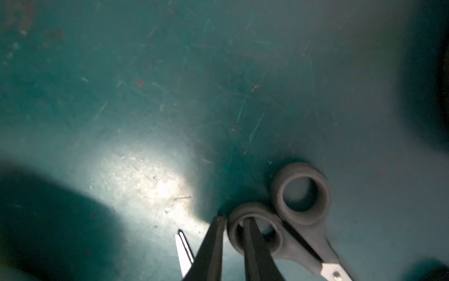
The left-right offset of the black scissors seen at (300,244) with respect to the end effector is 45 millimeters to the right.
